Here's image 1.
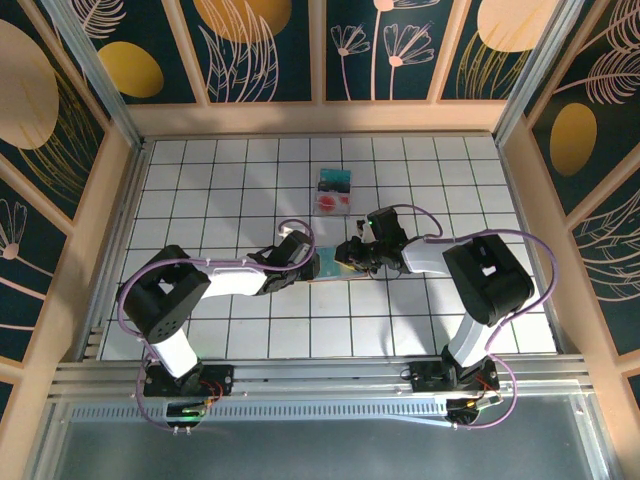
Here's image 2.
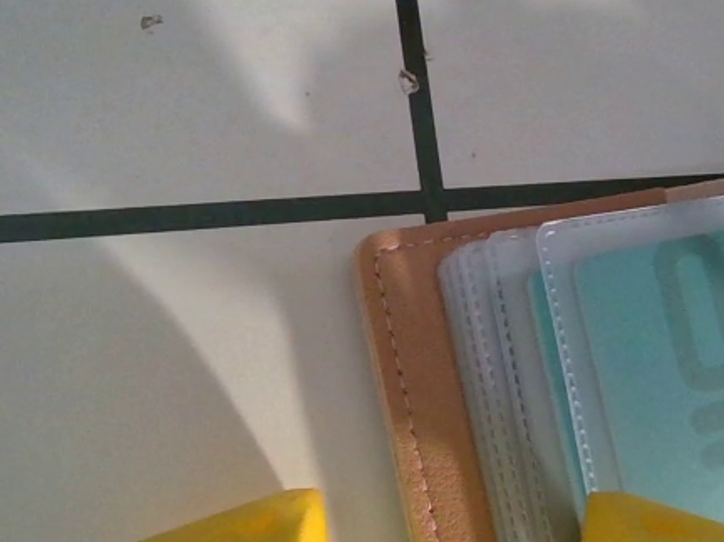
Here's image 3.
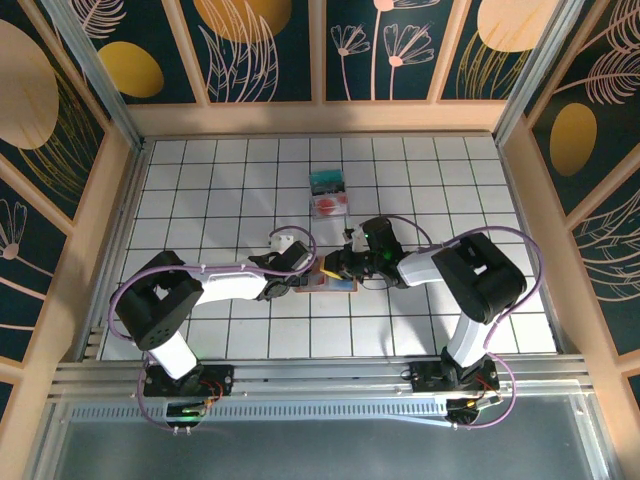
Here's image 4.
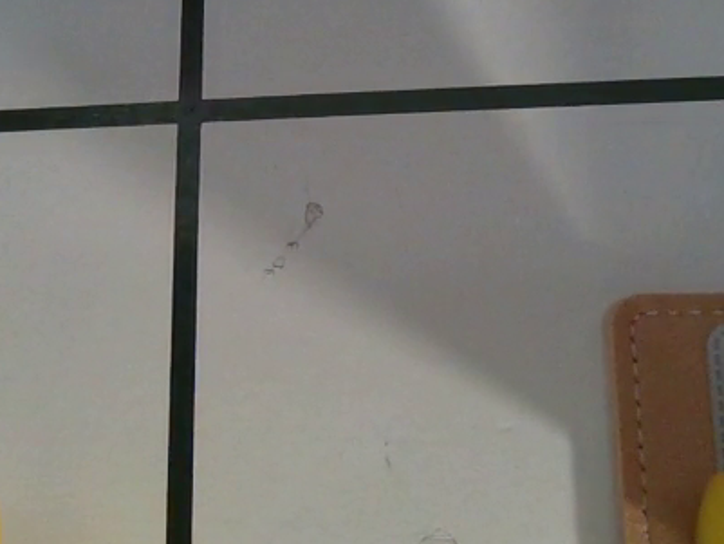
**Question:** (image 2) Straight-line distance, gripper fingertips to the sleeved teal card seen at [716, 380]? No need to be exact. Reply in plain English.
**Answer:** Around 5 cm, I'd say.

